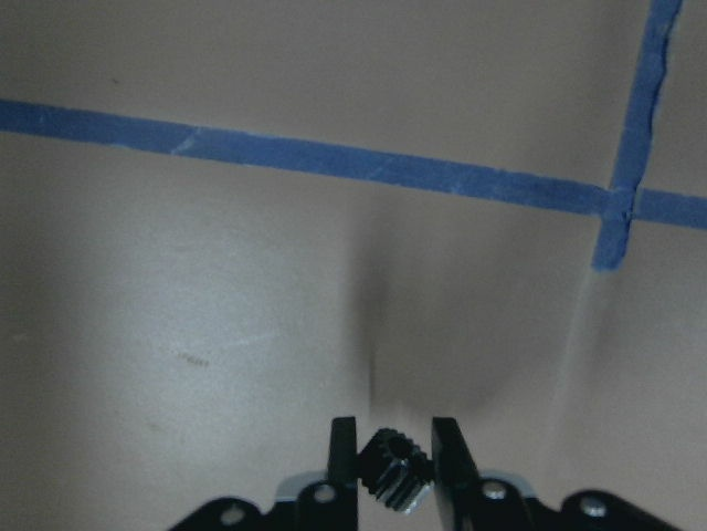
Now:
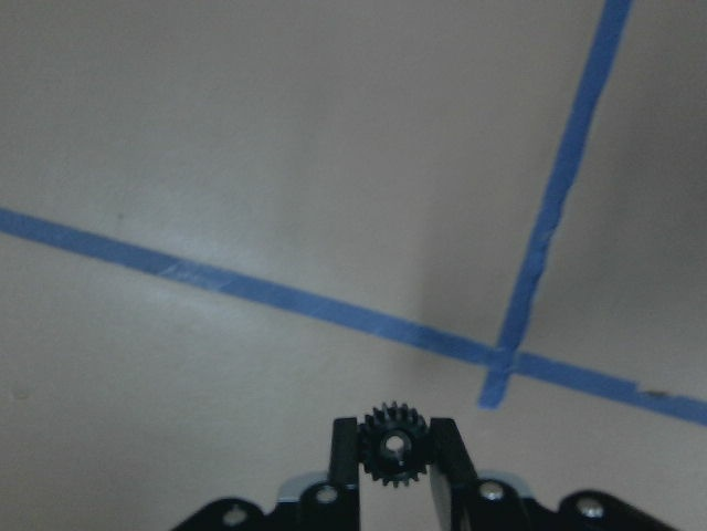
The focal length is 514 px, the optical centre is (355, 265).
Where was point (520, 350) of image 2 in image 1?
[643, 187]
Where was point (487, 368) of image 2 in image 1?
[601, 218]
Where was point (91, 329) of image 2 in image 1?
[98, 235]
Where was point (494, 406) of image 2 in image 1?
[613, 266]
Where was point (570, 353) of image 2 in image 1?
[706, 183]
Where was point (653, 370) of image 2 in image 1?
out of view
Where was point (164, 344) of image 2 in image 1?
[191, 242]
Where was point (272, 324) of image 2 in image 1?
[323, 198]
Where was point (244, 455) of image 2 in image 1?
[308, 368]
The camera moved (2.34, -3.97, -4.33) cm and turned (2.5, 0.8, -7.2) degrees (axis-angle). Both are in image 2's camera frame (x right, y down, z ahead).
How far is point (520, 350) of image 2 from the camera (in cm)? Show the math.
In image 1: (643, 187)
Lens distortion: small
Corrected for the turn = (643, 187) rotated by (-2.5, -0.8, 7.2) degrees = (638, 246)
Shift in x = 638 - 520 = 118 px
Pixels from centre = 638 - 355 = 283 px
Depth = (focal length * move right - pixels from centre * move ahead) / shift = (514 * 2.34 - 283 * (-4.33)) / 118 = (1202.76 - (-1225.39)) / 118 = 2428.15 / 118 = 20.6 cm
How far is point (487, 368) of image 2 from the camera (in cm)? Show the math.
In image 1: (601, 218)
Lens distortion: small
Corrected for the turn = (601, 218) rotated by (-2.5, -0.8, 7.2) degrees = (594, 271)
Shift in x = 594 - 487 = 107 px
Pixels from centre = 594 - 355 = 239 px
Depth = (focal length * move right - pixels from centre * move ahead) / shift = (514 * 2.34 - 239 * (-4.33)) / 107 = (1202.76 - (-1034.87)) / 107 = 2237.63 / 107 = 20.9 cm
